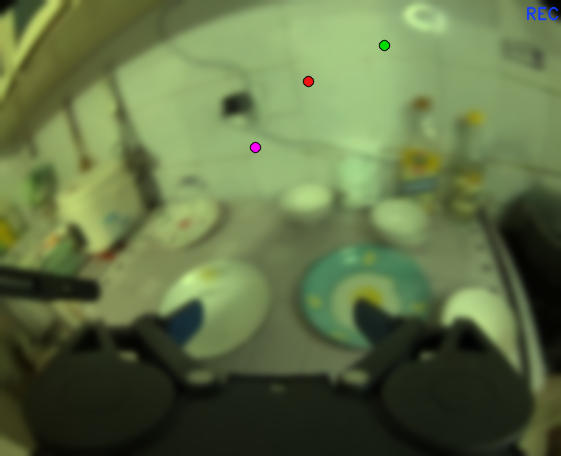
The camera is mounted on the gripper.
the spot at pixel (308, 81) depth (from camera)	16 inches
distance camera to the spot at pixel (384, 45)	12 inches
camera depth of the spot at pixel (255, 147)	21 inches
